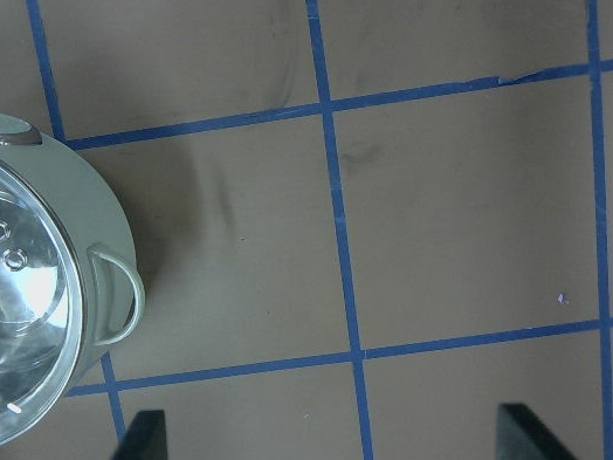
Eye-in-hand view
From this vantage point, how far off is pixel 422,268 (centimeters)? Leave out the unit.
51.1
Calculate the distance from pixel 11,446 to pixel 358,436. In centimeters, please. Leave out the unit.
35.3
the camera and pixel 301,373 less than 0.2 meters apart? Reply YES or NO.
NO
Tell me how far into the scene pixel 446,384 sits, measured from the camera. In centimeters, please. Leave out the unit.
53.6
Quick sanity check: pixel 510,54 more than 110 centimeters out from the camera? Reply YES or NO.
NO
